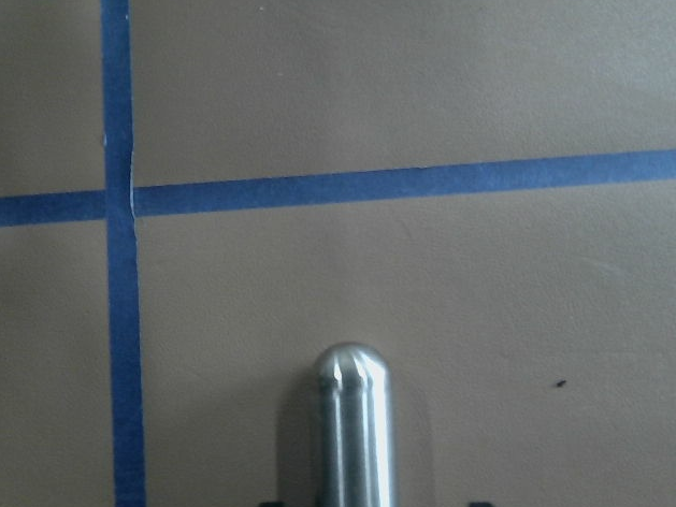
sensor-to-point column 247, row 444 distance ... 155 millimeters
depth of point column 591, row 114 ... 162 millimeters
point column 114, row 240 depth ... 162 millimeters
